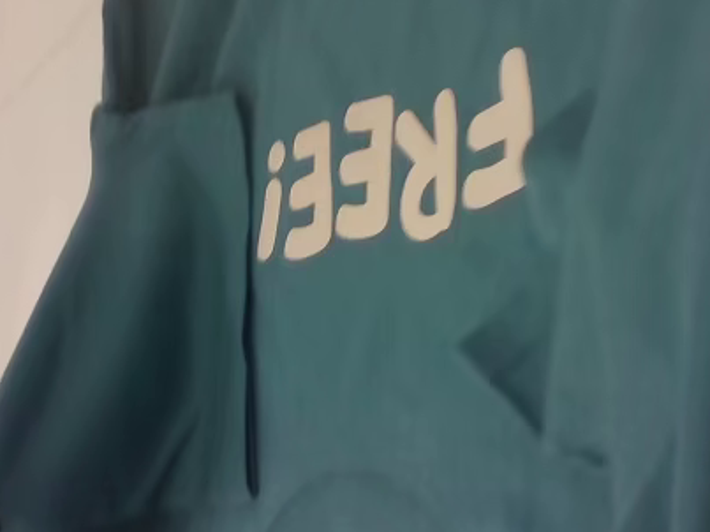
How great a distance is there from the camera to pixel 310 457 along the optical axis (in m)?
0.41

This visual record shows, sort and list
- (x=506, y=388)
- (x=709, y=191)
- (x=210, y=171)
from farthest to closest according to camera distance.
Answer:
(x=210, y=171)
(x=506, y=388)
(x=709, y=191)

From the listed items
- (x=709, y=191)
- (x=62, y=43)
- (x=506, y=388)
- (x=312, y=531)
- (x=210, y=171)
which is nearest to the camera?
(x=709, y=191)

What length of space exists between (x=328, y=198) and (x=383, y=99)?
1.88 inches

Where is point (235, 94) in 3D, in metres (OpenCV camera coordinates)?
(-0.056, -0.080, 0.499)

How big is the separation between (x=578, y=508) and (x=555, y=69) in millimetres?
127

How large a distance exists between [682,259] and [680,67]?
5.2 cm

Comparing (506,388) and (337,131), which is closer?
(506,388)

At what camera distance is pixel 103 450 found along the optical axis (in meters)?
0.51

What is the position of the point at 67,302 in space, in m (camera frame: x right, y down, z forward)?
(-0.138, 0.017, 0.522)

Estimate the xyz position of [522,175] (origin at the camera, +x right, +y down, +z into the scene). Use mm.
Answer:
(52, -28, 326)

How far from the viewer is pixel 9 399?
502mm

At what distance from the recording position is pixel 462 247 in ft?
1.14

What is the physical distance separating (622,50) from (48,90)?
55.6 cm

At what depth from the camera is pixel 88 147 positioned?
671 millimetres

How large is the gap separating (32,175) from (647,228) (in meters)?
0.59

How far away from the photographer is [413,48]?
38.5 cm

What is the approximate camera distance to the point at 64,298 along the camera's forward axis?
52.1 centimetres

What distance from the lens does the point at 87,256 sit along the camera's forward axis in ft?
1.75

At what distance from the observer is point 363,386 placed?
387 mm

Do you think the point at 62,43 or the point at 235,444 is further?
the point at 62,43

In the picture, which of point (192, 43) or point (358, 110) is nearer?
point (358, 110)

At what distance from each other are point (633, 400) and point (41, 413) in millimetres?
326
